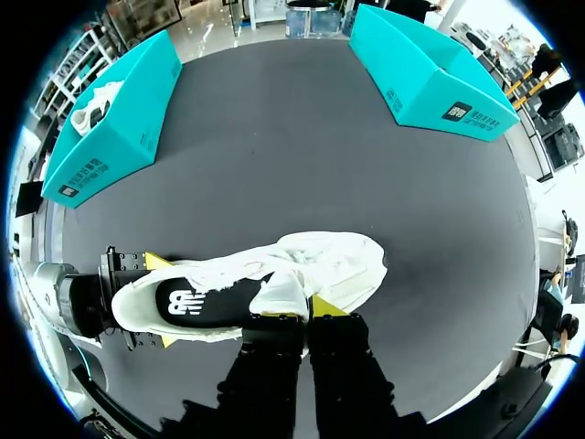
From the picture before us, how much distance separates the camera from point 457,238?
256 mm

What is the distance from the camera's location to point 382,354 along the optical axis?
21.9 centimetres

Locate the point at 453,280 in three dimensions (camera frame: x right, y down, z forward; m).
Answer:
(0.247, 0.093, 0.244)

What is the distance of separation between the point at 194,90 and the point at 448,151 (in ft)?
1.72

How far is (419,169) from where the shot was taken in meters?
0.27

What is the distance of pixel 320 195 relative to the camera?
9.75 inches

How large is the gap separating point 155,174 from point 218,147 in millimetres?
122

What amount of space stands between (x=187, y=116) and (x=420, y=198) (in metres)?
0.42

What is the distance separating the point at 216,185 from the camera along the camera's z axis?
0.786 feet

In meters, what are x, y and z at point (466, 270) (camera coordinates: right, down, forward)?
(0.286, 0.081, 0.249)

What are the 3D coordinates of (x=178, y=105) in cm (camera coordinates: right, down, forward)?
(-25.1, -23.4, 25.8)

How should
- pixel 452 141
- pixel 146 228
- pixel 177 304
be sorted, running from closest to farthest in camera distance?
pixel 177 304 → pixel 146 228 → pixel 452 141

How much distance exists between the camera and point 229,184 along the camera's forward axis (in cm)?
24.1

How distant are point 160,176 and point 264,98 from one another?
215 mm

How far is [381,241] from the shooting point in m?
0.24

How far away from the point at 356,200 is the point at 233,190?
164 mm

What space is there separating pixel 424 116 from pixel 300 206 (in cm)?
26.9

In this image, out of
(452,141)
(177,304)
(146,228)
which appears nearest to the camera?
(177,304)

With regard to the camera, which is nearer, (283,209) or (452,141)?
(283,209)

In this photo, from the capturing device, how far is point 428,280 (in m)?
0.24

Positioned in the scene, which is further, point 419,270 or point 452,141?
point 452,141

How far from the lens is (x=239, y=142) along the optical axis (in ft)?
0.83

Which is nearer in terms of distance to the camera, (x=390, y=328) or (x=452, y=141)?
(x=390, y=328)
